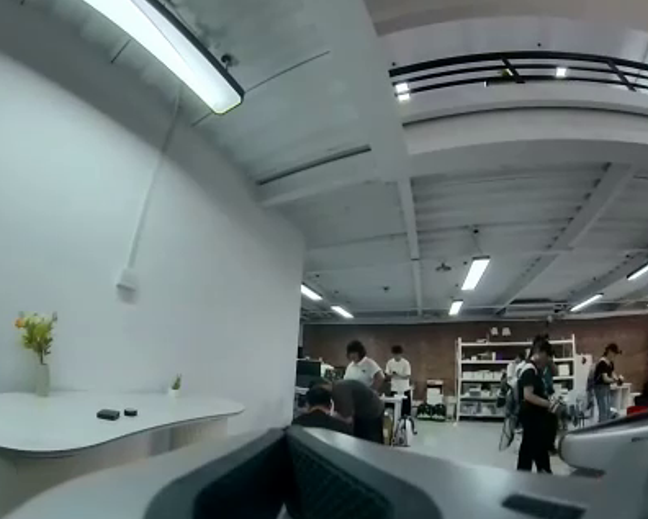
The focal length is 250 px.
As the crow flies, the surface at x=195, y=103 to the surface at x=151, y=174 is 59 centimetres.
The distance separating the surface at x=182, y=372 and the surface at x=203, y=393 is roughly 24 centimetres.
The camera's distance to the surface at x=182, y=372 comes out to 120 centimetres.
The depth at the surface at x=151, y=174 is 123 centimetres.
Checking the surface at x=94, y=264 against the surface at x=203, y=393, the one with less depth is the surface at x=94, y=264.
